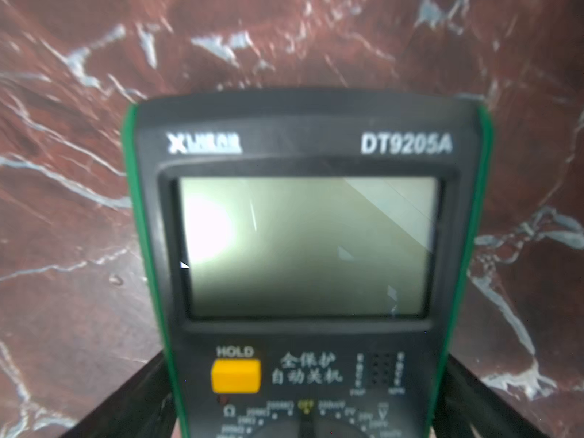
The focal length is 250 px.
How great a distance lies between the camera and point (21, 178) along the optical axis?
0.276ft

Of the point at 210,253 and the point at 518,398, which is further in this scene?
the point at 518,398

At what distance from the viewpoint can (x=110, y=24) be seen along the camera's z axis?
0.072 metres

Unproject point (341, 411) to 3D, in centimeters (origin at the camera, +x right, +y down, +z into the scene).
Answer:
(1.4, 5.2, 7.1)

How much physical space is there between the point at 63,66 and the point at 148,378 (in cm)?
9.1

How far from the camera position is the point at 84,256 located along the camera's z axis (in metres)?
0.091

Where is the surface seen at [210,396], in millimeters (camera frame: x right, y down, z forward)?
(-23, 47, 71)

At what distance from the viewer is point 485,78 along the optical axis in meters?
0.073

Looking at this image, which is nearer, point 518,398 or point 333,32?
point 333,32

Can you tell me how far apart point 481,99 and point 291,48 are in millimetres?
61

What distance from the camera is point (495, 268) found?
8.8cm

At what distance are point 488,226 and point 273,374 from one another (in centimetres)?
8.4

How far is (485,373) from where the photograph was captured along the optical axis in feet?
0.326

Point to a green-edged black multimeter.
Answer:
(306,246)

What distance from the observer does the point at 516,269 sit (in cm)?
8.8

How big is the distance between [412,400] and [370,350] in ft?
0.072

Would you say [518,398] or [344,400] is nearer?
[344,400]

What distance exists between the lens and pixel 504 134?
3.01 inches
